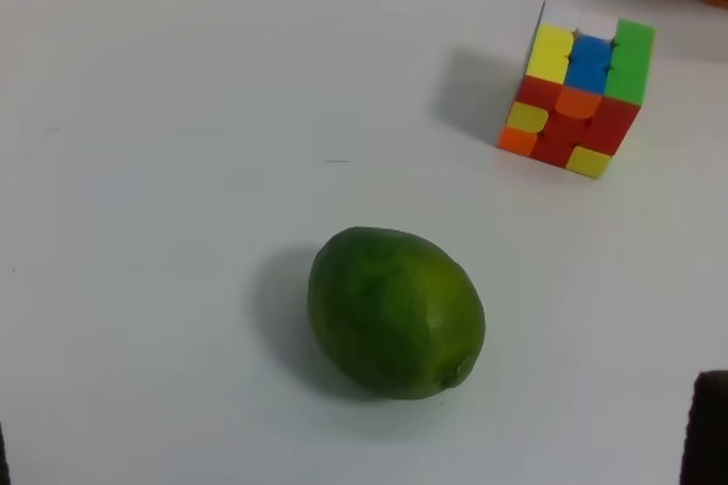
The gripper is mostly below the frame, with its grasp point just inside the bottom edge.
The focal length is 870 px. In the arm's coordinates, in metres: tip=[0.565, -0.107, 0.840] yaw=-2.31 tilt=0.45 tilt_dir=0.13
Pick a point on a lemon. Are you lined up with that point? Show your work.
Lemon: pixel (397, 311)
Going straight down, the gripper lands at: (491, 307)
Offset right in the image ≈ -0.026 m
Offset up in the image ≈ -0.002 m
Image right, in the arm's axes = (cos(yaw), sin(yaw)) = (cos(-2.31), sin(-2.31)) = (-0.674, -0.739)
Image up, in the arm's axes = (-sin(yaw), cos(yaw)) = (0.739, -0.674)
Move = offset right × image right + offset up × image up = -0.026 × (-0.674, -0.739) + (-0.002) × (0.739, -0.674) = (0.016, 0.021) m
New position = tip + move = (0.565, -0.107) + (0.016, 0.021) = (0.581, -0.086) m
Distance to move = √(0.016² + 0.021²) = 0.026 m
Lined up (within 0.02 m)? 0.026 ≥ 0.02, so no
